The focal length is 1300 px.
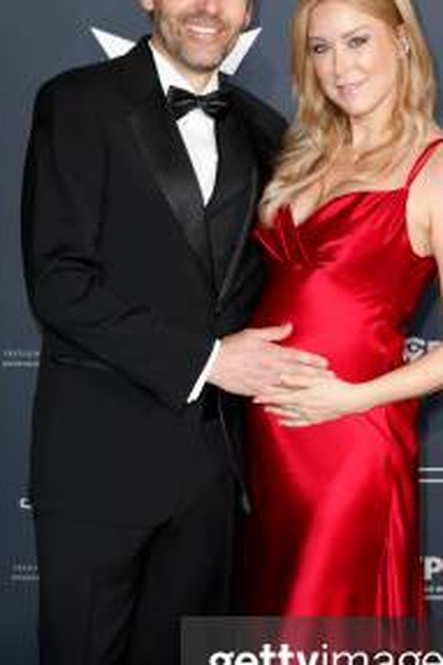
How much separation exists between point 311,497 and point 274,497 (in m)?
0.08

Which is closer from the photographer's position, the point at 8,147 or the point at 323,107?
the point at 323,107

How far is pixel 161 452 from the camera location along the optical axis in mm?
2374

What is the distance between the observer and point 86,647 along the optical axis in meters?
2.38

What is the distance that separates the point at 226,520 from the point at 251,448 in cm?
17

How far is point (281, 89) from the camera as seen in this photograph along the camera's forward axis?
11.2 ft

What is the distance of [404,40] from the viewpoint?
93.2 inches

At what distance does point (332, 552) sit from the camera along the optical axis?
2314 millimetres

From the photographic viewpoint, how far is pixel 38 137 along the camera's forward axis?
236 centimetres

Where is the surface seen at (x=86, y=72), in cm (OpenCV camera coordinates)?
(-24, -46, 239)

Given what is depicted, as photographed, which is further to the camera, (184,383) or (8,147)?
(8,147)

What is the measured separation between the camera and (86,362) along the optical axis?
2.37 metres

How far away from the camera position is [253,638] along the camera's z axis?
2401 millimetres

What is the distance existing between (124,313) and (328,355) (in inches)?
14.5

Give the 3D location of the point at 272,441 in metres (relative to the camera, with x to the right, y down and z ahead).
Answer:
(0.09, 0.20, 2.37)

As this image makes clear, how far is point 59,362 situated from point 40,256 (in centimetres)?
21

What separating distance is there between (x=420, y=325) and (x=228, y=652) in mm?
1326

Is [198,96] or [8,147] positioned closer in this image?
[198,96]

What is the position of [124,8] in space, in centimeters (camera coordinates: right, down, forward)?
(-25, -82, 341)

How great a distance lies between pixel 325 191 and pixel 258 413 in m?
0.43

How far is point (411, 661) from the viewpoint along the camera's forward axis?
2.38 meters
